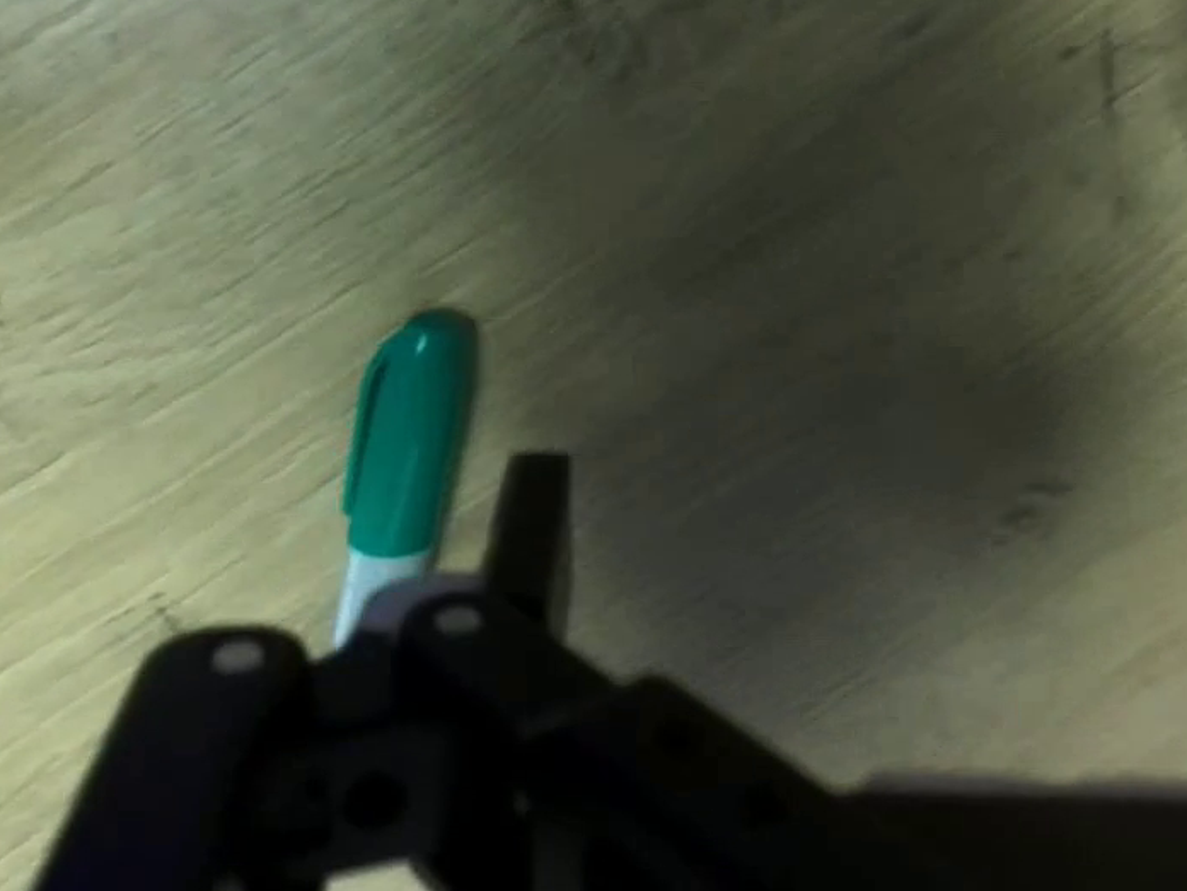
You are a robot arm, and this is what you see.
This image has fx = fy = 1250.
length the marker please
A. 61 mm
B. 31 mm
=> A
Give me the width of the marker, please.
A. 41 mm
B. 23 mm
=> B
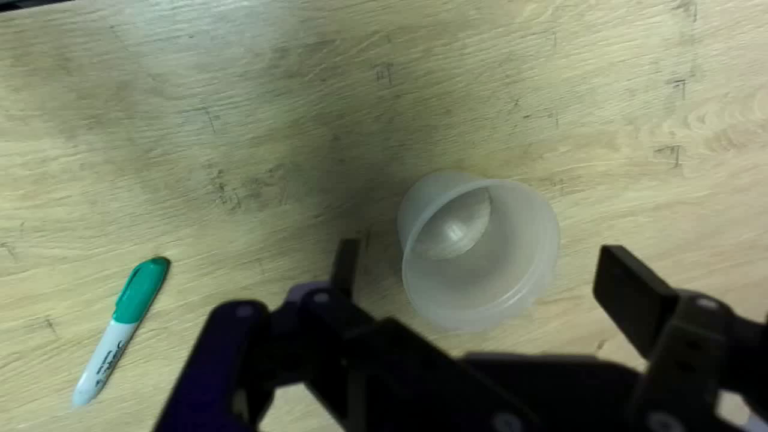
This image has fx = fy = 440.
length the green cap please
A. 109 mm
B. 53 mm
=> B
